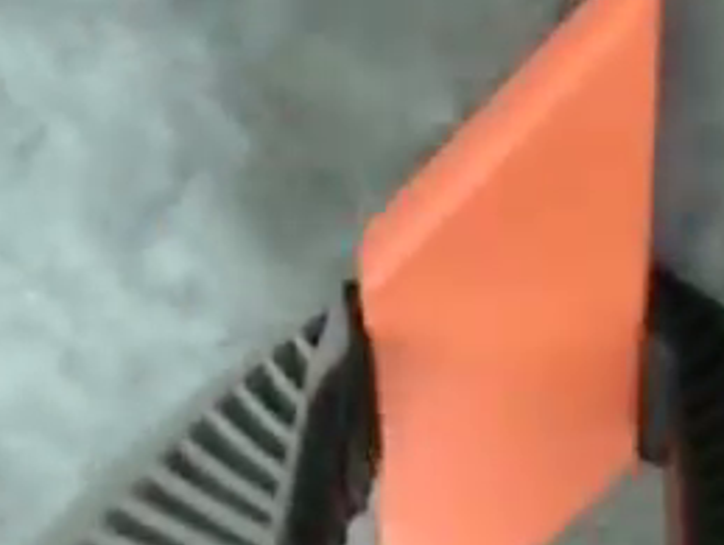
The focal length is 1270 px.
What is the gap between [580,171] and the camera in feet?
0.341

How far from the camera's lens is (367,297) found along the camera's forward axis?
0.112m

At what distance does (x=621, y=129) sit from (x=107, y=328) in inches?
2.02

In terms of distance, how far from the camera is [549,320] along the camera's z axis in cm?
11.2

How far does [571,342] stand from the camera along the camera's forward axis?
0.373ft

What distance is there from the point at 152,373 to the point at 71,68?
0.031 m

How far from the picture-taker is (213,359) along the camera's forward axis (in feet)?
0.401

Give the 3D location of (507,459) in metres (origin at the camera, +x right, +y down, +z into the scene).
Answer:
(0.014, 0.018, 0.122)

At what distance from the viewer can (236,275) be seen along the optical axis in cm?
11.7

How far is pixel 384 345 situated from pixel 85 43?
0.036 m

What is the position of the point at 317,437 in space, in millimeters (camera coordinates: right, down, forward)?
(-3, 13, 103)

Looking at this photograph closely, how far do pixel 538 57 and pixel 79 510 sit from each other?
0.162ft

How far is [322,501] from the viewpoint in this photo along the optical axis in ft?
0.327

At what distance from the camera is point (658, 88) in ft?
0.345

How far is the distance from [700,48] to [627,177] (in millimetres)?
12

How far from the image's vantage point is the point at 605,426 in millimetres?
120

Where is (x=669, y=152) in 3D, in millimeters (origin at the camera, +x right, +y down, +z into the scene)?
(27, -10, 109)
